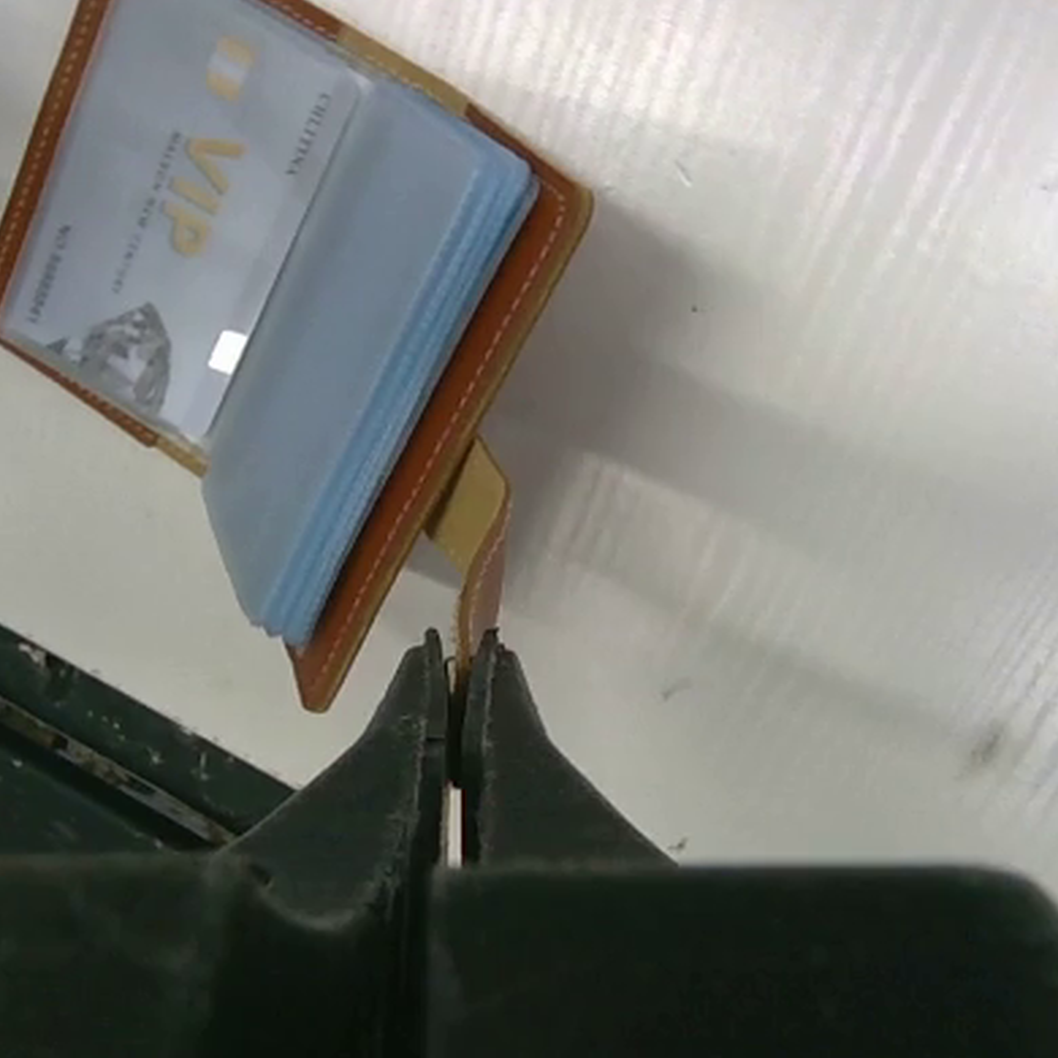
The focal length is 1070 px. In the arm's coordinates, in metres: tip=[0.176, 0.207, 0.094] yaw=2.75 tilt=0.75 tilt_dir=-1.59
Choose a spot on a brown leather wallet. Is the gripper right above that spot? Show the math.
Brown leather wallet: at (446, 489)
Where the gripper would land: (606, 560)
Offset right in the image ≈ -0.018 m
Offset up in the image ≈ 0.020 m
Image right, in the arm's axes = (cos(yaw), sin(yaw)) = (cos(2.75), sin(2.75)) = (-0.924, 0.382)
Image up, in the arm's axes = (-sin(yaw), cos(yaw)) = (-0.382, -0.924)
Move = offset right × image right + offset up × image up = -0.018 × (-0.924, 0.382) + 0.020 × (-0.382, -0.924) = (0.009, -0.025) m
New position = tip + move = (0.176, 0.207) + (0.009, -0.025) = (0.185, 0.182) m
Length of the move = √(0.009² + (-0.025)²) = 0.027 m
Lined up (within 0.02 m)? 0.027 ≥ 0.02, so no
